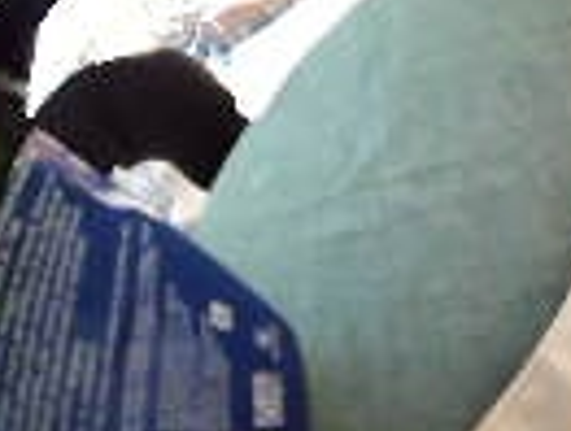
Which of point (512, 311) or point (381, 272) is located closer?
point (512, 311)

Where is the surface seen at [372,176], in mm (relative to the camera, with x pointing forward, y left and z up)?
(157, -39, 17)

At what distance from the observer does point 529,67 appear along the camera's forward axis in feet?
0.42

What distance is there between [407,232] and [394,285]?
0.02m

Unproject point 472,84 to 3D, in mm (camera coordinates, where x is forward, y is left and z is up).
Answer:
(146, -89, 60)

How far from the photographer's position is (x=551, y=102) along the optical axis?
0.380ft

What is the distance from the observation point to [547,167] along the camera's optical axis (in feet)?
0.35

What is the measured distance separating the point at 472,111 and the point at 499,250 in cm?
6.8

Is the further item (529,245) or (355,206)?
(355,206)

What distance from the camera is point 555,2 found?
5.25 inches

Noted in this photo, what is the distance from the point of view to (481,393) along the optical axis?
3.35 inches

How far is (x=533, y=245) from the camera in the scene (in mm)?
98

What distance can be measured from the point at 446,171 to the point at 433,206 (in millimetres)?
17

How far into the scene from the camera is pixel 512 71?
0.442ft

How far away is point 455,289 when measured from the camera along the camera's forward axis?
0.353 ft

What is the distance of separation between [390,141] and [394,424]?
120 millimetres

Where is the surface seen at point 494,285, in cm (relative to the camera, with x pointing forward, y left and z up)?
(10.0, -6.6, -2.3)

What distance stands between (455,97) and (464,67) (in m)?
0.02

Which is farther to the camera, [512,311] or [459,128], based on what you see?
[459,128]

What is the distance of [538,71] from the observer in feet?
0.41

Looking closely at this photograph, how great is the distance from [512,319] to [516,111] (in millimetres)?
87
